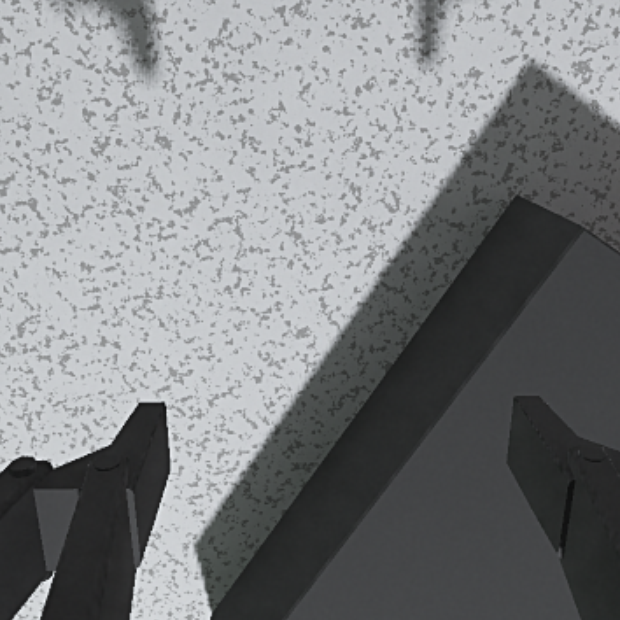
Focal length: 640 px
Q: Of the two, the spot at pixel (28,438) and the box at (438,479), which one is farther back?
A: spot at pixel (28,438)
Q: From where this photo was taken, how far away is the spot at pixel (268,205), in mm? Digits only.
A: 225
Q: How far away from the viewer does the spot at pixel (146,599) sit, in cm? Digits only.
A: 28.2
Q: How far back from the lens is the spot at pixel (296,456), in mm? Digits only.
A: 262
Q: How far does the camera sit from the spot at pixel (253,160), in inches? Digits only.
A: 8.6
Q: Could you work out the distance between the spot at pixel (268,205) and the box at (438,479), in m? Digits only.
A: 0.108
